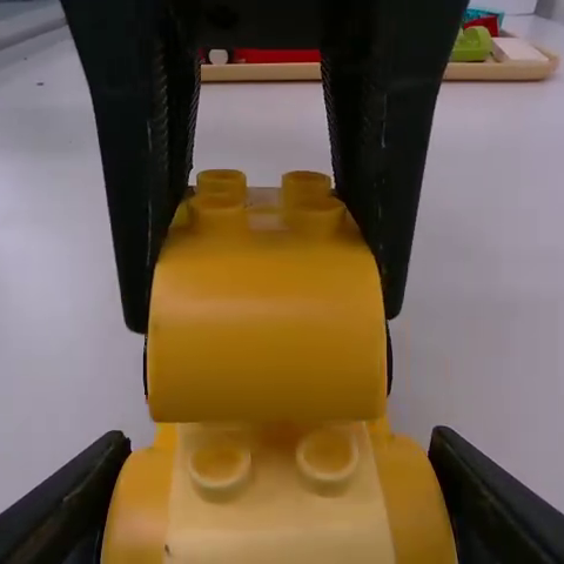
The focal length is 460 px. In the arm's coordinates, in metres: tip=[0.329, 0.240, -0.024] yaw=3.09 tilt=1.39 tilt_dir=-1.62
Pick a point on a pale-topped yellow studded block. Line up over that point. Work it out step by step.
Pale-topped yellow studded block: pixel (276, 522)
Where the gripper would land: (280, 456)
Offset right in the picture: about -0.001 m
Offset up in the picture: about -0.023 m
Picture right, in the arm's axes = (cos(yaw), sin(yaw)) = (cos(3.09), sin(3.09)) = (-0.999, 0.052)
Picture up, in the arm's axes = (-sin(yaw), cos(yaw)) = (-0.052, -0.999)
Move = offset right * picture right + offset up * picture up = -0.001 * (-0.999, 0.052) + (-0.023) * (-0.052, -0.999) = (0.002, 0.023) m
Goal = tip + move = (0.329, 0.240) + (0.002, 0.023) = (0.331, 0.263) m
Distance to move = sqrt(0.002^2 + 0.023^2) = 0.023 m
Lined up before the move (within 0.02 m)? 0.023 >= 0.02, so no
